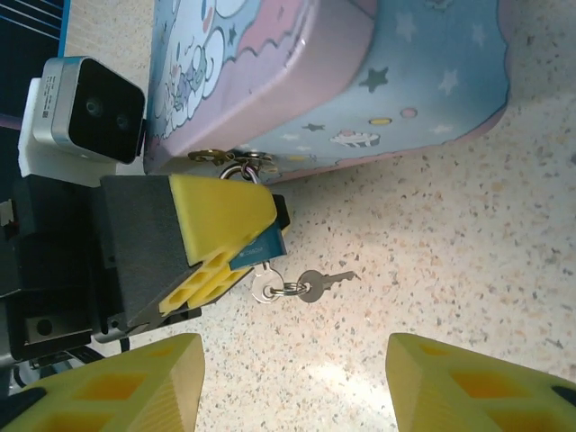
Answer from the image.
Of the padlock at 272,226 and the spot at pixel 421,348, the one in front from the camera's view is the spot at pixel 421,348.
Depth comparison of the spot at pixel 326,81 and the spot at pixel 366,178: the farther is the spot at pixel 366,178.
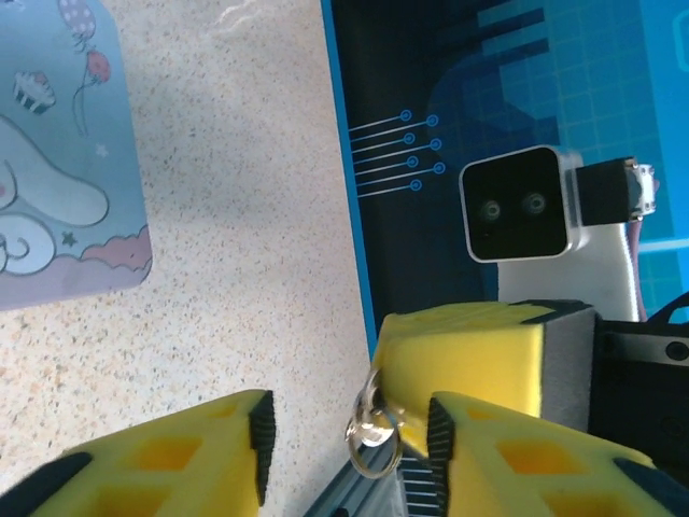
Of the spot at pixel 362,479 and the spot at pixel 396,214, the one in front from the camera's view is the spot at pixel 362,479.
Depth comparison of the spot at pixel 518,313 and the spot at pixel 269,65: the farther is the spot at pixel 269,65.
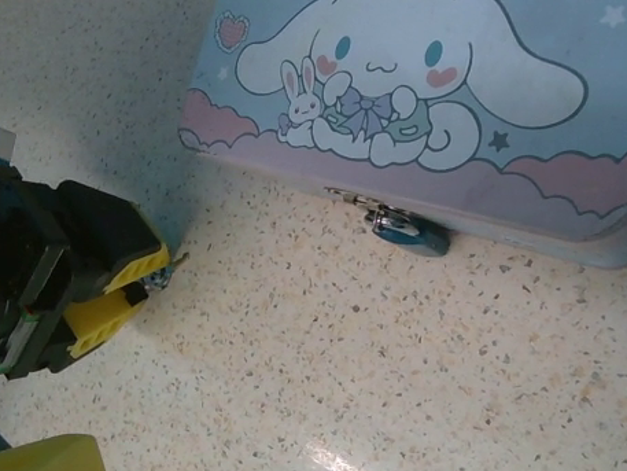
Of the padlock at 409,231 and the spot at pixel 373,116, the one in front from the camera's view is the spot at pixel 373,116.
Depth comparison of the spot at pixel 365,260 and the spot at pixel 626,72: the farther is the spot at pixel 365,260.
